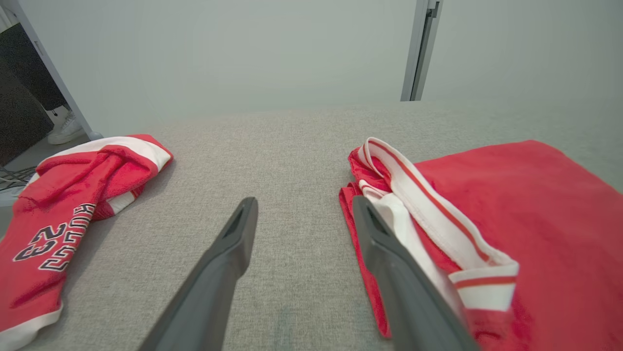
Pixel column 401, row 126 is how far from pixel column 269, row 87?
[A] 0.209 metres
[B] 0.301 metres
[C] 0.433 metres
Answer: C
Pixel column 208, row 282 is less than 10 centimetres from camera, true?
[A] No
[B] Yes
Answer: B
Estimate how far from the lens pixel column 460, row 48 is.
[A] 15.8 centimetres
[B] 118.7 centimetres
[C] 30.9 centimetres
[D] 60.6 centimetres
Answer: D
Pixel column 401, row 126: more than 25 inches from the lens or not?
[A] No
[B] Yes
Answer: A
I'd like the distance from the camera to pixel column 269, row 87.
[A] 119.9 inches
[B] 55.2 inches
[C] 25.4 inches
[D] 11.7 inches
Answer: C
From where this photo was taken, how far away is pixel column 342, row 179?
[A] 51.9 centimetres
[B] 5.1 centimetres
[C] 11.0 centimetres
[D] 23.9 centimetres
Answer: D
